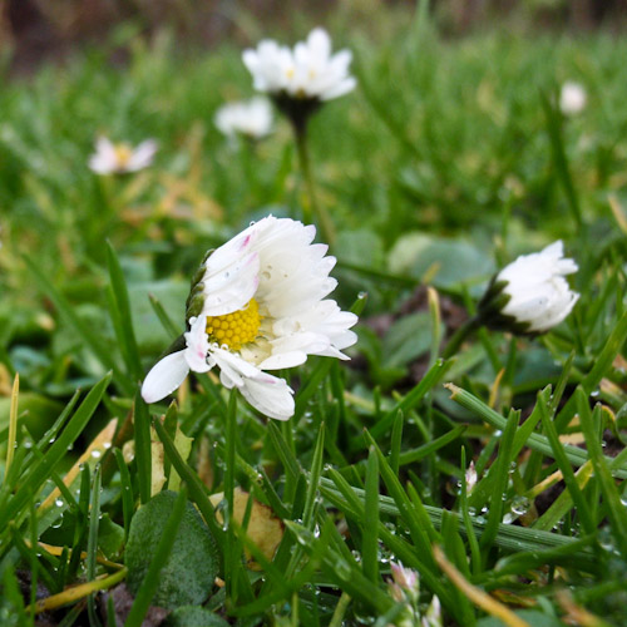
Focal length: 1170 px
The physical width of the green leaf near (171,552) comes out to 10 mm.
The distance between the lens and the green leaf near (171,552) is 131 mm.
